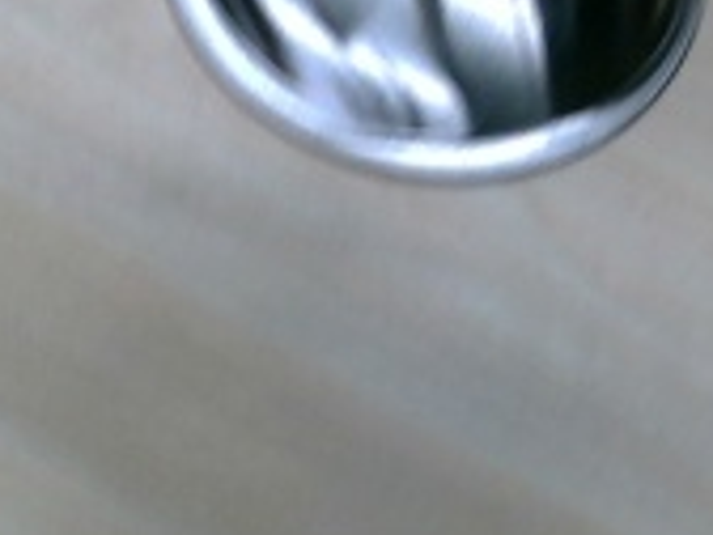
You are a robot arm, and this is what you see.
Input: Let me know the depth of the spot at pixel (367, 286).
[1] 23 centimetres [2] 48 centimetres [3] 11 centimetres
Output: 1
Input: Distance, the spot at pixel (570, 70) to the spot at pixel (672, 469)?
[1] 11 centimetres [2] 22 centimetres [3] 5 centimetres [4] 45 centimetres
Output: 1
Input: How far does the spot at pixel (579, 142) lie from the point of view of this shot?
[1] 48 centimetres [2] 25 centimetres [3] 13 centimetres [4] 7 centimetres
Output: 2
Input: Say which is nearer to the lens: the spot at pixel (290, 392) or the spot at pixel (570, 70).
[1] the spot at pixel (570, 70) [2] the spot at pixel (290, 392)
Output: 2
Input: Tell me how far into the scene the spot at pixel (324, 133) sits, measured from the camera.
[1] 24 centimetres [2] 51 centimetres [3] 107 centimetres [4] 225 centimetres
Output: 1
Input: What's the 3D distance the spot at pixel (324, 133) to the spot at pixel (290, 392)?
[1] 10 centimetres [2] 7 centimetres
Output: 2
